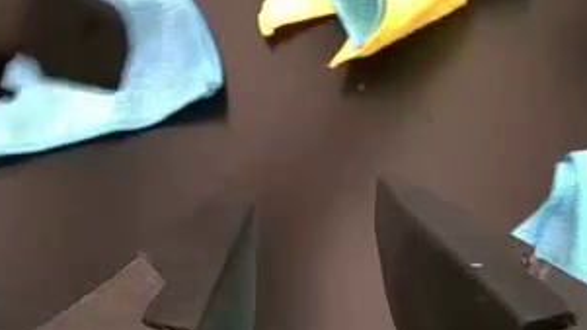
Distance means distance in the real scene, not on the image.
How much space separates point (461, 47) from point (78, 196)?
0.23 metres

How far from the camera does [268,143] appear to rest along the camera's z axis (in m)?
0.35

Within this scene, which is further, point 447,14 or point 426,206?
point 447,14

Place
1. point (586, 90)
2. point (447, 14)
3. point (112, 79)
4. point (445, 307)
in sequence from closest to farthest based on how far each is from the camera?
point (445, 307) < point (112, 79) < point (586, 90) < point (447, 14)

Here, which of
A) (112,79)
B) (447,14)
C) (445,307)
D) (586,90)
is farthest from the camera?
(447,14)

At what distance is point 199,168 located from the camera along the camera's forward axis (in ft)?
1.15

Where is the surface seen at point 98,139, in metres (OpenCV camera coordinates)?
(-0.118, -0.016, 0.376)

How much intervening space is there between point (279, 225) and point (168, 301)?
0.839 ft

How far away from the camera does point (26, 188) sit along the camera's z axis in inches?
14.39

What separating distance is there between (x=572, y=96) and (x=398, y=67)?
0.300ft

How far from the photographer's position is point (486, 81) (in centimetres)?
34.5

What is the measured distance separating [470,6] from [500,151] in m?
0.10

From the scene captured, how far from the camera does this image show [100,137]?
1.234ft

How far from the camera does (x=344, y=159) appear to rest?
0.34 meters

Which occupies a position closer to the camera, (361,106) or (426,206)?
(426,206)

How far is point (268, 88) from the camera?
0.37m

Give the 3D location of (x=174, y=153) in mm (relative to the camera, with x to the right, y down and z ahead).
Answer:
(-68, -7, 359)

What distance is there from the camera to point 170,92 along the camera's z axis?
370mm

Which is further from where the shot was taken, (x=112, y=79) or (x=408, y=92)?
(x=408, y=92)

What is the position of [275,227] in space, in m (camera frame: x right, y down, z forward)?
(-0.009, 0.030, 0.320)

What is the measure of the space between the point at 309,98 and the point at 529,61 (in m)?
0.12

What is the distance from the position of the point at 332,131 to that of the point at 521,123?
0.10m

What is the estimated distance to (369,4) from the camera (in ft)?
1.21
